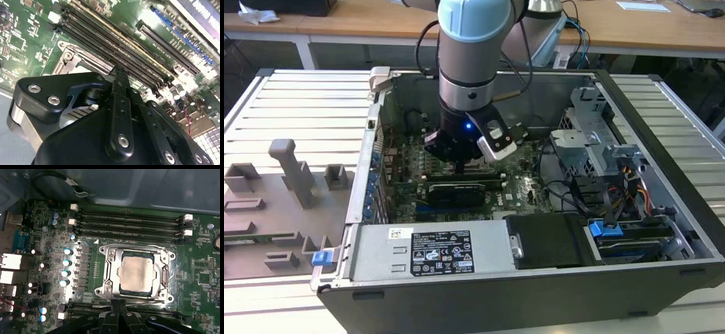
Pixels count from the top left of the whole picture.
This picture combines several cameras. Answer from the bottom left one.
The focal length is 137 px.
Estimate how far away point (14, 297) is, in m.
0.166
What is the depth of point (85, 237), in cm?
18.6
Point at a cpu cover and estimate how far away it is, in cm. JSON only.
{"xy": [111, 269], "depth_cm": 17.6}
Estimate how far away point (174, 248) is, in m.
0.184
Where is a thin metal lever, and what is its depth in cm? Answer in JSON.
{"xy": [139, 303], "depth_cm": 17.5}
